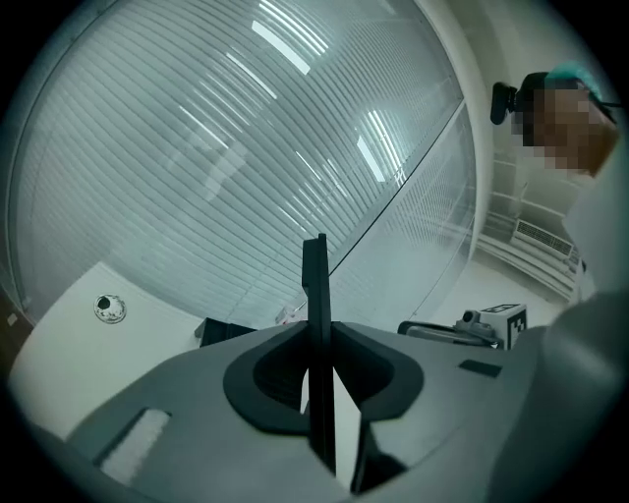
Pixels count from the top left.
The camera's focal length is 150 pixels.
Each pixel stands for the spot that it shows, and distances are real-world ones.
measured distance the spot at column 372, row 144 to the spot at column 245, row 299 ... 569mm
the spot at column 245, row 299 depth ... 378mm
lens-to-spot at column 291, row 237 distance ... 371mm
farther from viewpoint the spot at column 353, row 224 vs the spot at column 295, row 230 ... the spot at column 353, row 224
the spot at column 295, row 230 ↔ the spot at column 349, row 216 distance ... 169mm
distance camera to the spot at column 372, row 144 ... 358mm
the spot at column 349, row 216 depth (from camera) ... 426mm
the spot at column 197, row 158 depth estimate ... 208mm
